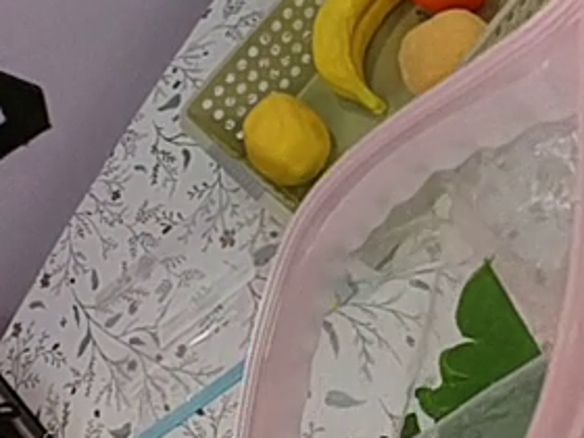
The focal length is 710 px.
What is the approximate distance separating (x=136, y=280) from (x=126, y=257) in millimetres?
33

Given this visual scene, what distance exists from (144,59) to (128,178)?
17.3 cm

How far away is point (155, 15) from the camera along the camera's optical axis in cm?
82.0

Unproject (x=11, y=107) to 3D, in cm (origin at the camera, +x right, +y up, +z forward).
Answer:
(-9.4, 3.4, 22.2)

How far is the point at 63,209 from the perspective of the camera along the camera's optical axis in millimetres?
811

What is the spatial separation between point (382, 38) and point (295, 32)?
0.078 meters

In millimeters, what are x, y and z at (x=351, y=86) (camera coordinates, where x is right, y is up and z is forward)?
(47, 105, 557)

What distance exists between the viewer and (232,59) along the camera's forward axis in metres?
0.586

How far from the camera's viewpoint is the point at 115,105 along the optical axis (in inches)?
32.20

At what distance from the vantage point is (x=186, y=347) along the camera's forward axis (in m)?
0.585

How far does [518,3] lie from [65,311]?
515 mm

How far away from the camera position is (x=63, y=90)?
0.768 meters

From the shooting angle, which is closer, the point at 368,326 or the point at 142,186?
the point at 368,326

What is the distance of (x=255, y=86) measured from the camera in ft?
1.988

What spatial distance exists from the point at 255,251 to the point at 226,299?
0.152 feet

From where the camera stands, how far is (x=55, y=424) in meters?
0.633

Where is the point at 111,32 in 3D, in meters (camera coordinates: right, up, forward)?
(-0.212, 0.209, 0.786)

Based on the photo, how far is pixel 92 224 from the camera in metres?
0.736

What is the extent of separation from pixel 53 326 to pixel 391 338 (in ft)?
1.281
